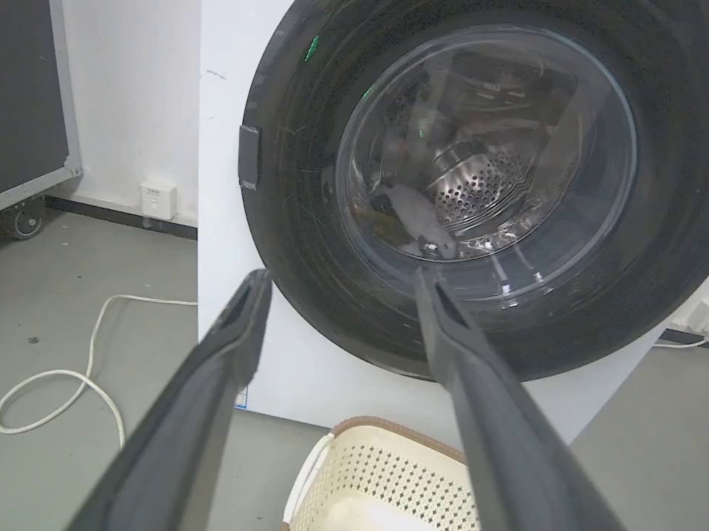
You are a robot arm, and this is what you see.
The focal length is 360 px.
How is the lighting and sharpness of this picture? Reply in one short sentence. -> The scene is evenly lit and fairly clear, though the gripper fingers up close are blurry.
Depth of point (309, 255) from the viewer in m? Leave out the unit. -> 0.420
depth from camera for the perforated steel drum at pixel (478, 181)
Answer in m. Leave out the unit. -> 0.429
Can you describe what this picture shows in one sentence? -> Two dark gripper fingers point toward a white front-loading machine with a round, dark-rimmed glass door, with a cream perforated basket on the grey floor below and a white cable lying to the left.
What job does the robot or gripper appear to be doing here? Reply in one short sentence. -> It seems to be doing a laundry task at a front-loading washing machine.
